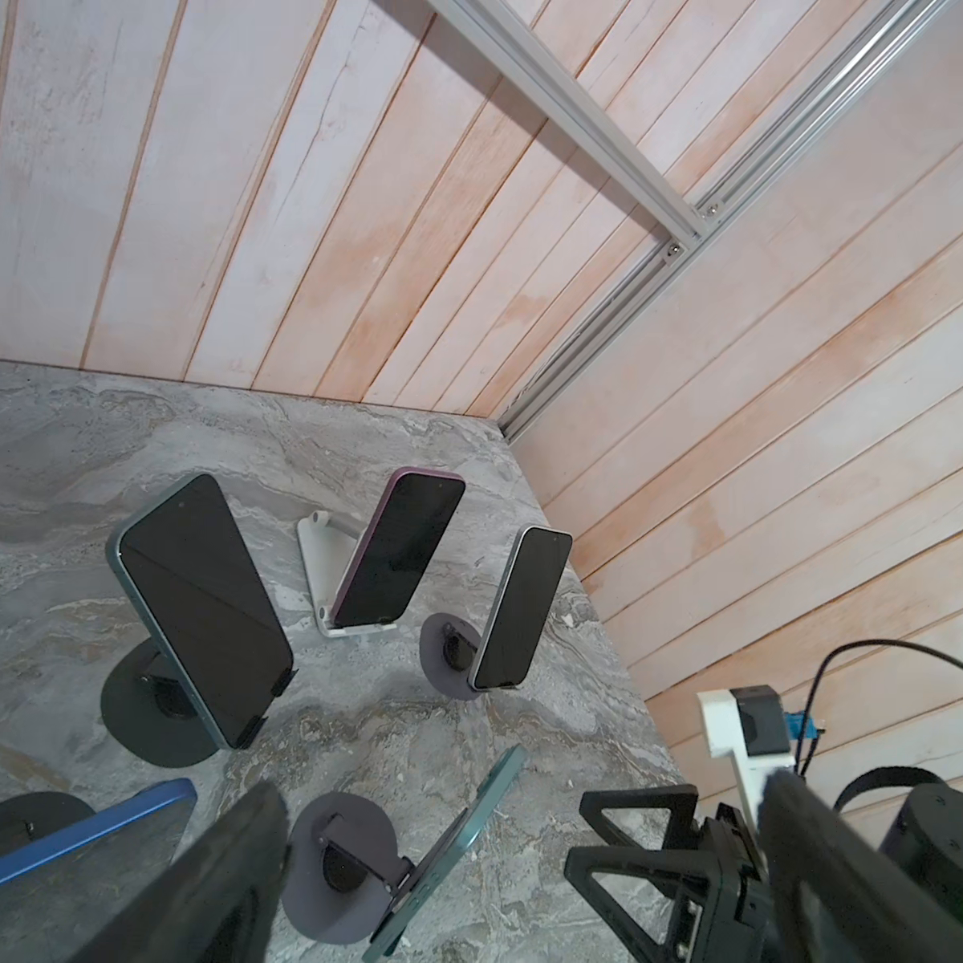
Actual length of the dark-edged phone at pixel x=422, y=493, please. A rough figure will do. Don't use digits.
fifteen centimetres

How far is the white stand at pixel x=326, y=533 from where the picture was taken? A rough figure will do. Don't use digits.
fifty centimetres

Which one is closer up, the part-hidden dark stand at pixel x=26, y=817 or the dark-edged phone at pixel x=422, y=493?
the part-hidden dark stand

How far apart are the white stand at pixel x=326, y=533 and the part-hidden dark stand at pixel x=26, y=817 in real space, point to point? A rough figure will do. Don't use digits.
twenty-six centimetres

